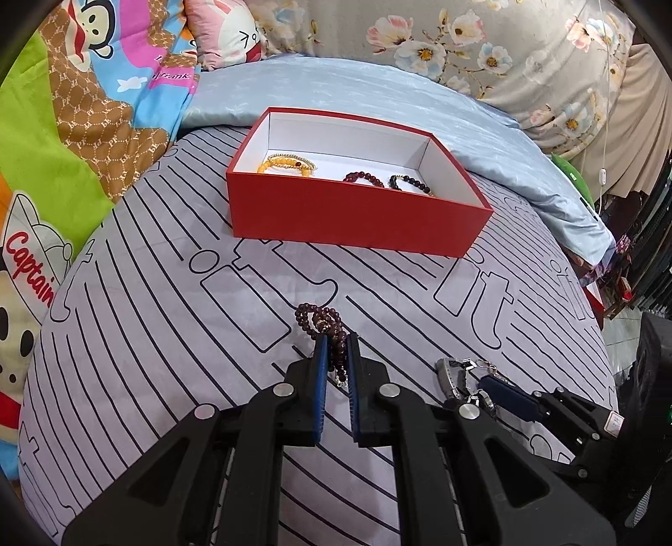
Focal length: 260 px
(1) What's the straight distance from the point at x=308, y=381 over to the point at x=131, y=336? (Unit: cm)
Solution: 14.7
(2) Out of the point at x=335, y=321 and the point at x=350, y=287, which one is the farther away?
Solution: point at x=350, y=287
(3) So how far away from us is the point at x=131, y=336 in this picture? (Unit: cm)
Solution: 13.8
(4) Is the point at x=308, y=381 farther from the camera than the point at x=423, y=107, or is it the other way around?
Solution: point at x=423, y=107
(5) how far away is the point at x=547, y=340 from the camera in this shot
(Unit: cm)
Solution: 19.9
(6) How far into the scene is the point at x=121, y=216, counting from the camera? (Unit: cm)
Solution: 20.0
